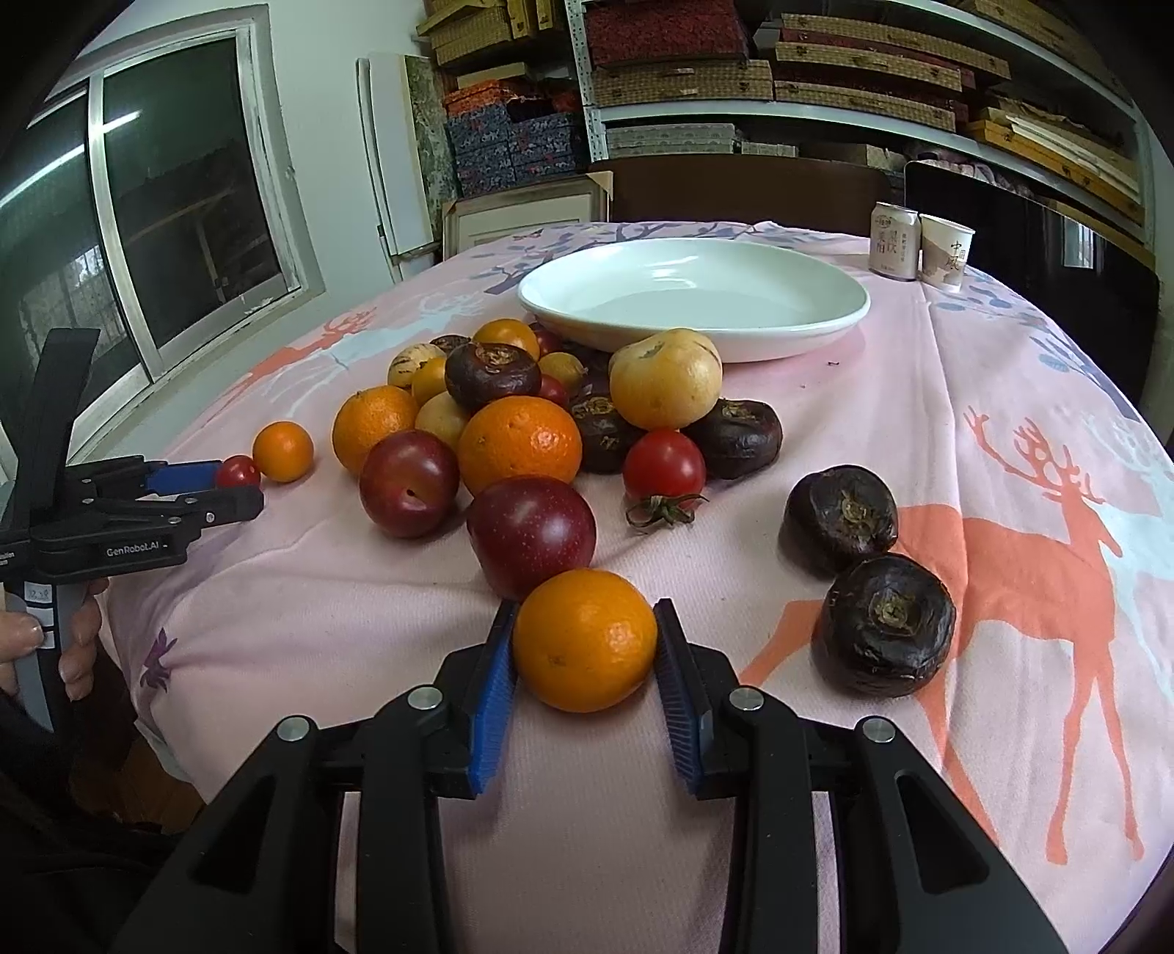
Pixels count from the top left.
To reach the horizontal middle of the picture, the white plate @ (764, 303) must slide left.
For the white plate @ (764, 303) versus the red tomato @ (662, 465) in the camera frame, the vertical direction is up.
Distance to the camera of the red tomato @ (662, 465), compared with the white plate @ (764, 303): closer.
